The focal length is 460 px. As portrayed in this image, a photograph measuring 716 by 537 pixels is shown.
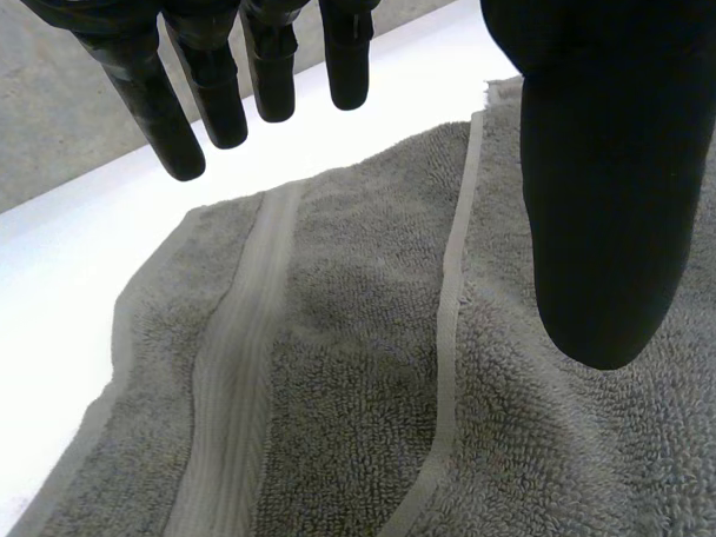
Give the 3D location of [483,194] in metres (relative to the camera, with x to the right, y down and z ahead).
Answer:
(0.067, -0.039, 0.246)

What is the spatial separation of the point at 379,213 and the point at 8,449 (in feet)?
0.73

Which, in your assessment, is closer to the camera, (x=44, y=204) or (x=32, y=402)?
(x=32, y=402)

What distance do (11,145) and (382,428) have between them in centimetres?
67.3

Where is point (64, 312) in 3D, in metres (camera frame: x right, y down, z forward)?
(-0.201, 0.030, 0.316)

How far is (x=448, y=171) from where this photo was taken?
28.2cm

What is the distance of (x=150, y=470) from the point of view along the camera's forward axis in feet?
0.57

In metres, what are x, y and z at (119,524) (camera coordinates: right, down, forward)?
(-0.083, 0.089, 0.159)

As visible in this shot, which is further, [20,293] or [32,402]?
[20,293]

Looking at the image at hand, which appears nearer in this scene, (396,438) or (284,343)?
(396,438)

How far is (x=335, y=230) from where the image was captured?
0.913 feet

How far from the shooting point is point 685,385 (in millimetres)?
130

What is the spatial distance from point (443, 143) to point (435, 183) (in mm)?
44

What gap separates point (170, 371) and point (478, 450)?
0.481ft

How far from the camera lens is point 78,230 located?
45.0 cm

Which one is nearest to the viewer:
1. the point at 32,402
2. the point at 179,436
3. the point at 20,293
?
the point at 179,436

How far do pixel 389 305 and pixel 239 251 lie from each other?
0.415 ft

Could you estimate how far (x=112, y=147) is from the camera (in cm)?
66.6

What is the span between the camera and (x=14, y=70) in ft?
1.89

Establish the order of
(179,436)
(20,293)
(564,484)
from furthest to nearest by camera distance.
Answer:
(20,293)
(179,436)
(564,484)

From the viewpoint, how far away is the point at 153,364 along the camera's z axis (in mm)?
224

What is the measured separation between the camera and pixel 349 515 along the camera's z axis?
0.14 metres

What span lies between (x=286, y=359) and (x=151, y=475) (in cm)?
6.6
